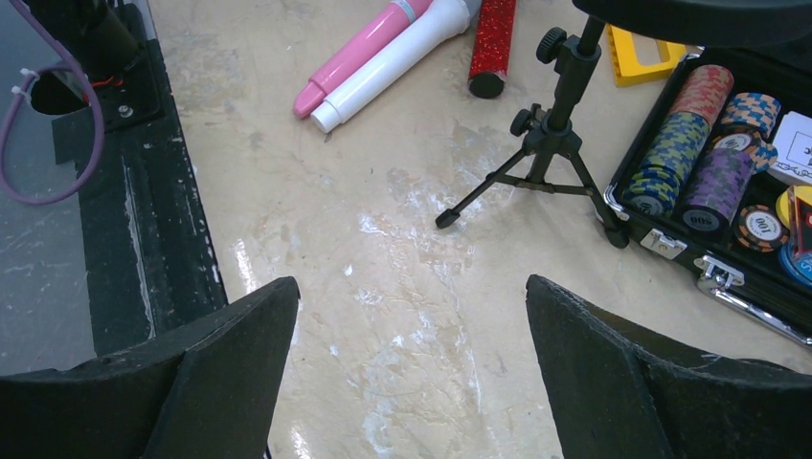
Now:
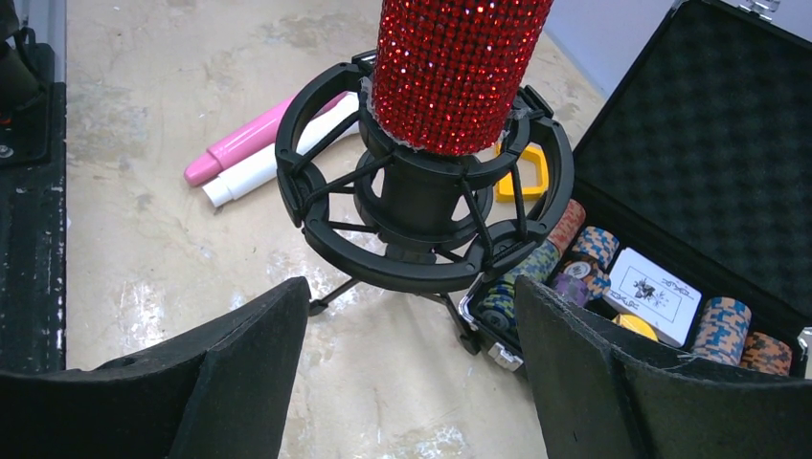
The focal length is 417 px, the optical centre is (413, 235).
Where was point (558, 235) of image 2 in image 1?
[706, 107]
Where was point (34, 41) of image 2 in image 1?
[122, 3]
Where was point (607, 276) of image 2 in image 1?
[771, 146]
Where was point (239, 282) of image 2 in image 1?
[364, 204]
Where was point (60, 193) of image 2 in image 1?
[181, 143]
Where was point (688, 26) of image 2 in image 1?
out of view
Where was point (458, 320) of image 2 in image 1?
[604, 211]
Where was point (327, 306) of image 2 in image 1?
[459, 215]
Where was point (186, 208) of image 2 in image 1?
[296, 140]
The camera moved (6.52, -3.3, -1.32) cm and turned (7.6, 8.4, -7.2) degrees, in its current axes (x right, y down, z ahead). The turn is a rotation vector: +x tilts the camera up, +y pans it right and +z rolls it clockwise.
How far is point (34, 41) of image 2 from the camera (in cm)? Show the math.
In image 1: (122, 3)
Lens distortion: small
Corrected for the turn = (122, 3) rotated by (-7.6, -8.4, 7.2) degrees = (78, 11)
Disparity in x = 78 − 34 = 44 px
Pixels from centre = 78 − 413 = -335 px
Depth = (focal length × move right − pixels from centre × move ahead) / disparity = (417 × 6.52 − (-335) × (-1.32)) / 44 = (2718.84 − 442.2) / 44 = 2276.64 / 44 = 51.7 cm
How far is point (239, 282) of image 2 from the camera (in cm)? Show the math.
In image 1: (364, 204)
Lens distortion: small
Corrected for the turn = (364, 204) rotated by (-7.6, -8.4, 7.2) degrees = (302, 249)
Disparity in x = 302 − 239 = 63 px
Pixels from centre = 302 − 413 = -111 px
Depth = (focal length × move right − pixels from centre × move ahead) / disparity = (417 × 6.52 − (-111) × (-1.32)) / 63 = (2718.84 − 146.52) / 63 = 2572.32 / 63 = 40.8 cm
